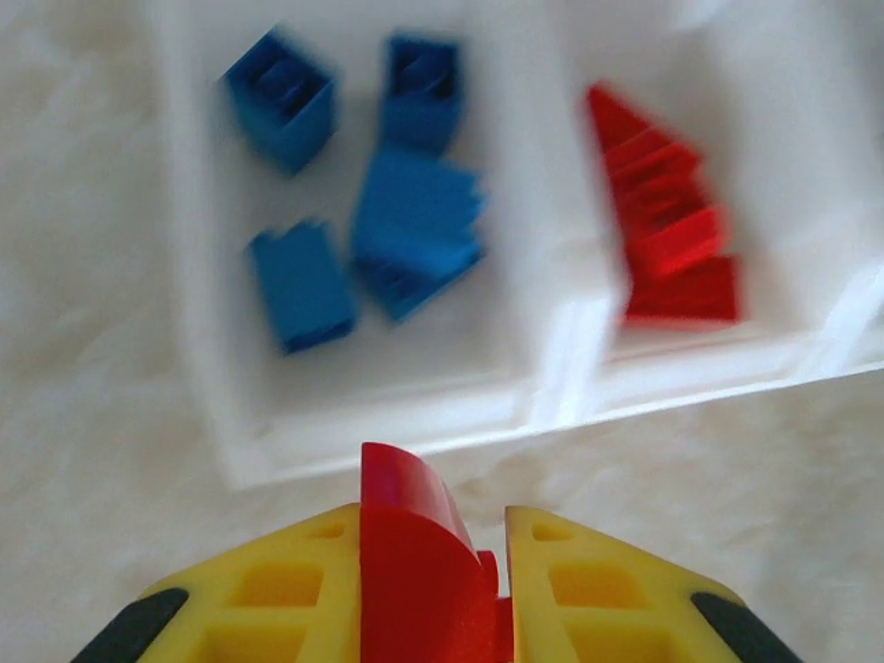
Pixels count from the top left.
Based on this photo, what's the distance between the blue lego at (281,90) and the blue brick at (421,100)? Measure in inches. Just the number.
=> 2.1
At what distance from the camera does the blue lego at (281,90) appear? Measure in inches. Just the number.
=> 8.1
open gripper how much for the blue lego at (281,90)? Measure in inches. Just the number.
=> 1.8
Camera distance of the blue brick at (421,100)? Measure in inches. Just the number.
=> 8.5
